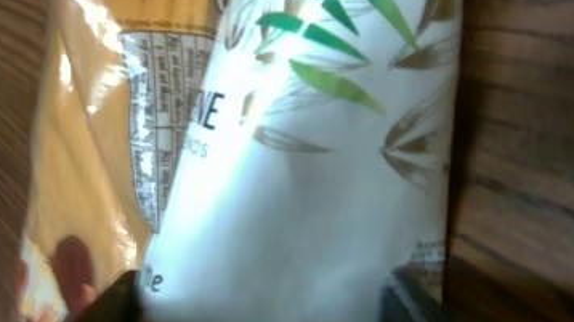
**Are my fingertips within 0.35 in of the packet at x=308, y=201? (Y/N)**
N

